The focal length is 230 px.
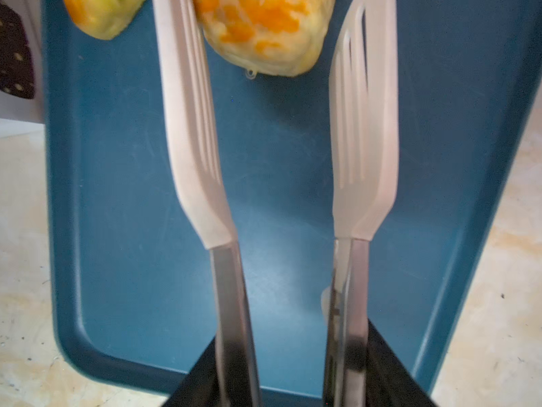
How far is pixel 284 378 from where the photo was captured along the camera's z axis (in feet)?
0.57

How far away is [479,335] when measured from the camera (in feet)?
0.50

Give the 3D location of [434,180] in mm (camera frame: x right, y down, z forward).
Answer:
(101, -13, 130)

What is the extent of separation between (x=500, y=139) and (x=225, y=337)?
172 mm

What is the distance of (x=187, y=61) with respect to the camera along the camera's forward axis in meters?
0.07

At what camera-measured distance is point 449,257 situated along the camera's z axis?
139mm

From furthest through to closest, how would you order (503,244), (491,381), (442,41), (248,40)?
(491,381), (503,244), (442,41), (248,40)

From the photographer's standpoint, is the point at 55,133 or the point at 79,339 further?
the point at 79,339

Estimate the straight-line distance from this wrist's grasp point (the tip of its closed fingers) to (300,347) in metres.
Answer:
0.09

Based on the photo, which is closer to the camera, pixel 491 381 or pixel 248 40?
pixel 248 40

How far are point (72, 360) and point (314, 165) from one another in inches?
8.51

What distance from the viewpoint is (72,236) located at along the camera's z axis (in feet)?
0.56

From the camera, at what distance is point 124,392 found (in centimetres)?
20.1

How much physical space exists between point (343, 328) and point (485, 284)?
0.478ft

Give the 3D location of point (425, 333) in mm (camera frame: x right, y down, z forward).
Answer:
(109, 86, 152)

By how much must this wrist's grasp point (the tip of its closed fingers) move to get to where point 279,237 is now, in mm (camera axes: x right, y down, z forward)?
(-3, -28, 55)

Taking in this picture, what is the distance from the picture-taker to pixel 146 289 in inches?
6.80

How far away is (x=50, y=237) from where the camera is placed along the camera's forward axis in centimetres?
16.3

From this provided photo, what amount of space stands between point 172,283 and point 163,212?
0.158 feet

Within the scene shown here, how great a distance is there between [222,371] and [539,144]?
0.667ft

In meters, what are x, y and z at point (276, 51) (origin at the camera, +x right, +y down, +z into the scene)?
(0.003, -0.055, 0.087)

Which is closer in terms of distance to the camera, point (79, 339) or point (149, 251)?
point (149, 251)

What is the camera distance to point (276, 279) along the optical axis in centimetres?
15.7

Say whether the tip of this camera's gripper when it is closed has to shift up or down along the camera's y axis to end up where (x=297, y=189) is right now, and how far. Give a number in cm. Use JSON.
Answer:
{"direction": "up", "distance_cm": 5.7}

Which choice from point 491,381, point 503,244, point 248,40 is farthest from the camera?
point 491,381

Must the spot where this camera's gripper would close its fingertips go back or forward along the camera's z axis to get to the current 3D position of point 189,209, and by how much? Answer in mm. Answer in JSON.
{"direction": "back", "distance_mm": 26}

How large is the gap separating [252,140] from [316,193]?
0.05m
